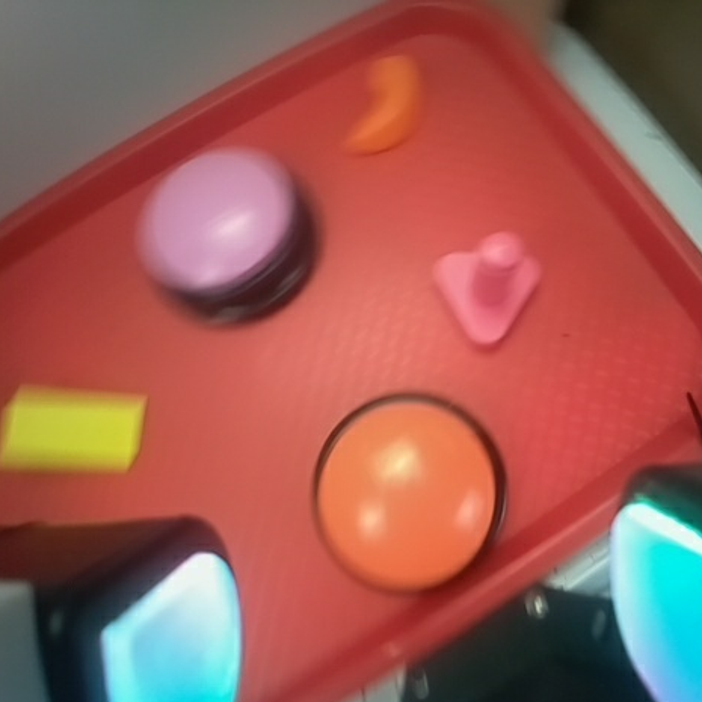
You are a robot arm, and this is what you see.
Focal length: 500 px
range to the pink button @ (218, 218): 23.1 cm.
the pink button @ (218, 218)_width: 8.0 cm.
